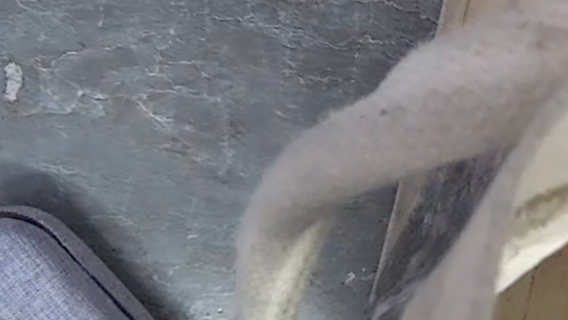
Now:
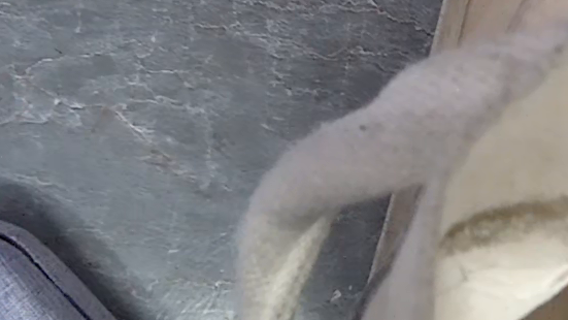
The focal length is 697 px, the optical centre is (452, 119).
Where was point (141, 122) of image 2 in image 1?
[161, 111]
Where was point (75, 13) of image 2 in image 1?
[97, 8]
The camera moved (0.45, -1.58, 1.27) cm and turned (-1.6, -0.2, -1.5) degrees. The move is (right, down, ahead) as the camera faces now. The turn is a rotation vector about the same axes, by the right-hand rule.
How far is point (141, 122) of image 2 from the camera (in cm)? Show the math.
In image 1: (161, 111)
Lens distortion: small
Corrected for the turn = (161, 111) rotated by (1.6, 0.2, 1.5) degrees = (164, 84)
Parallax in y = 84 − 122 = -38 px
Pixels from centre = 84 − 119 = -35 px
Depth = (focal length × move down − pixels from centre × move ahead) / parallax = (697 × (-1.58) − (-35) × 1.27) / (-38) = (-1101.26 − (-44.45)) / (-38) = -1056.81 / (-38) = 27.8 cm
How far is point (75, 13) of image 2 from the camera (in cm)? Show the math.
In image 1: (97, 8)
Lens distortion: small, but non-square pixels can throw off triangulation
Estimated depth ≈ 27.6 cm
